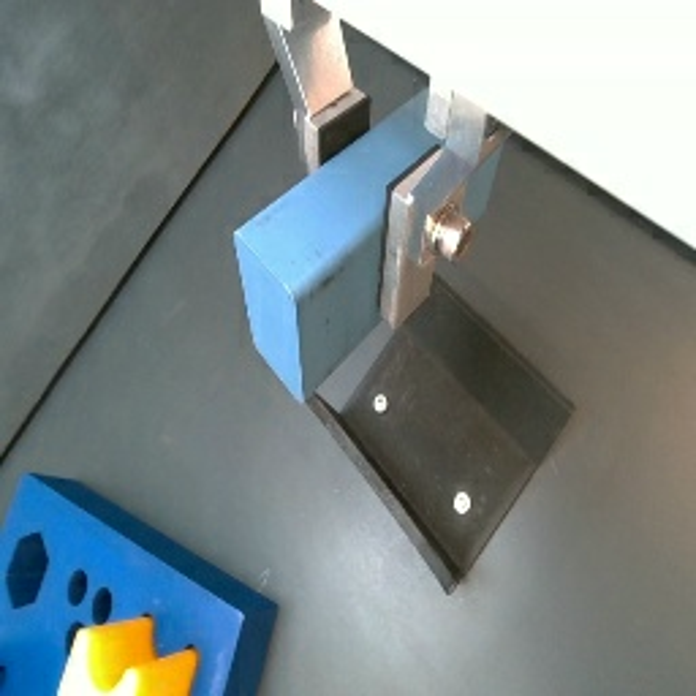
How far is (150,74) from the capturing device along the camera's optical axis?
1.312 feet

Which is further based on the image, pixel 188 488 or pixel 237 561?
pixel 188 488

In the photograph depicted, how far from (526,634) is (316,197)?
0.24 m

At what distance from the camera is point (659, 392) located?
0.26m

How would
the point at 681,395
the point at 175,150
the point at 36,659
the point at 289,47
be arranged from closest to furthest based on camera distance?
1. the point at 289,47
2. the point at 681,395
3. the point at 36,659
4. the point at 175,150

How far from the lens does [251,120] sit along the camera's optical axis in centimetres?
43.4

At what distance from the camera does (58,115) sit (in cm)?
38.6

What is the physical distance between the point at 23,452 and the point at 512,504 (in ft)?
1.50

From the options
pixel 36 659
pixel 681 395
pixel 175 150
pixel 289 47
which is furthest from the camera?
pixel 175 150

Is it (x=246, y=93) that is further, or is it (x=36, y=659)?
(x=246, y=93)

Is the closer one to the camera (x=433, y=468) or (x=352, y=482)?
(x=433, y=468)

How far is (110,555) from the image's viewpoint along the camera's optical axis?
305 millimetres

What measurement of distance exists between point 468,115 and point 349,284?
0.157 feet

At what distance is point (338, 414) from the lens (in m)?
0.30

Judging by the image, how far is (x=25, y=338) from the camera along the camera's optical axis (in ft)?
1.36

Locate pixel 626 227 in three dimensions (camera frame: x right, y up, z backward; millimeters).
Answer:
(199, 65, -293)

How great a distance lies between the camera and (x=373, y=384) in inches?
12.51

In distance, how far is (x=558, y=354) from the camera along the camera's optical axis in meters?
0.29

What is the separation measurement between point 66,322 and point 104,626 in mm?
262

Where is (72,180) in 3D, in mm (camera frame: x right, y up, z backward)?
(-254, 121, -400)

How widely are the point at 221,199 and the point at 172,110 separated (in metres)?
0.08

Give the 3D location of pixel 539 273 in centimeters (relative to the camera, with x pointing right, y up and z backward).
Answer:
(14.4, 4.2, -30.5)

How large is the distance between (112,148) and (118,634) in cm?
32.3
